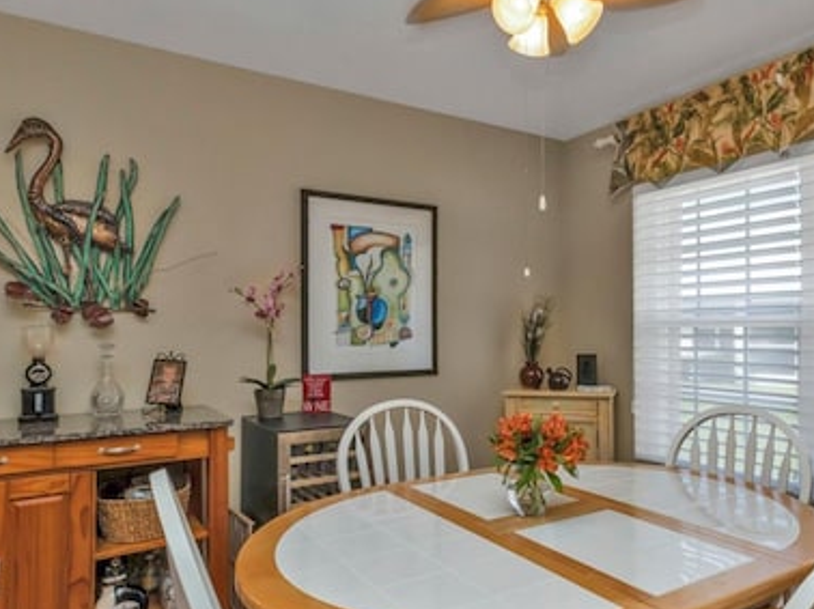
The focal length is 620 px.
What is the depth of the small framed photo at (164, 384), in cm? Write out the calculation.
Edge pixels: (171, 351), (163, 408)
Physical size ≈ 23.5 cm
Size in the image = √((171 - 163)² + (408 - 351)²) = 58 px
Distance = focal length × physical size / size in the image = 620 × 23.5 / 58 = 251.2 cm
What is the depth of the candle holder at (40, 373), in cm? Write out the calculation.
Edge pixels: (38, 323), (38, 421)
Physical size ≈ 37.2 cm
Size in the image = 421 - 323 = 98 px
Distance = focal length × physical size / size in the image = 620 × 37.2 / 98 = 235.3 cm
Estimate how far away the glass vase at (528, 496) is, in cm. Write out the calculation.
Edge pixels: (505, 492), (549, 492)
Physical size ≈ 11.7 cm
Size in the image = 549 - 505 = 44 px
Distance = focal length × physical size / size in the image = 620 × 11.7 / 44 = 164.9 cm
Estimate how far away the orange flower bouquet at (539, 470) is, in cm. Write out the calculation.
Edge pixels: (534, 412), (534, 516)
Physical size ≈ 26.9 cm
Size in the image = 516 - 412 = 104 px
Distance = focal length × physical size / size in the image = 620 × 26.9 / 104 = 160.4 cm
